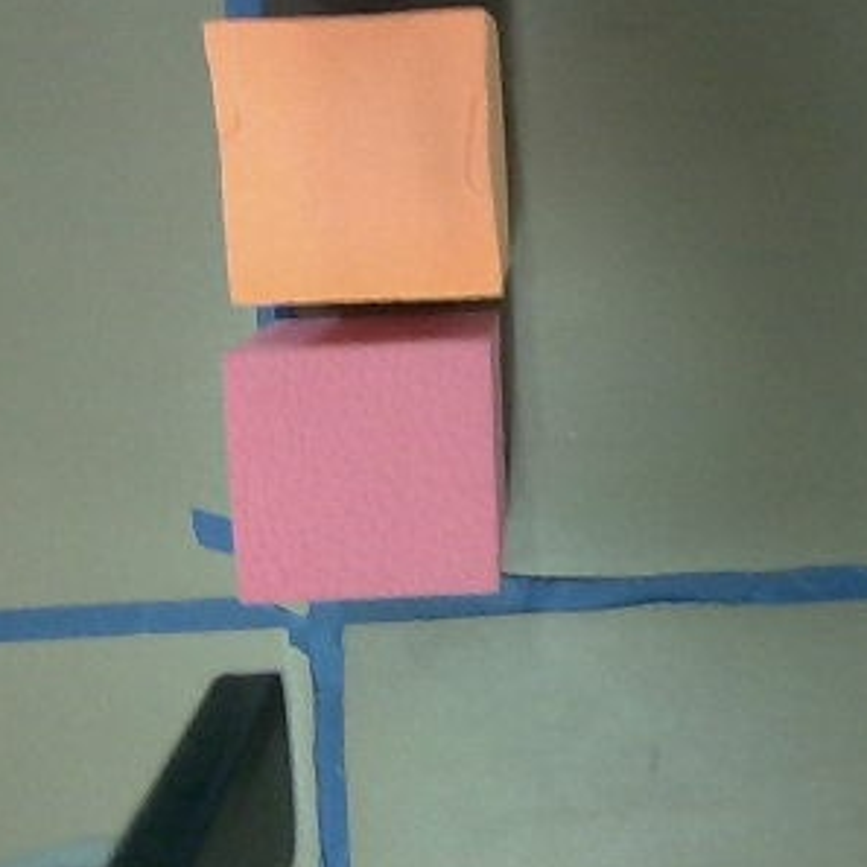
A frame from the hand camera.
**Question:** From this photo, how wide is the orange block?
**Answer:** 2.4 inches

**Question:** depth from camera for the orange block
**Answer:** 11.7 inches

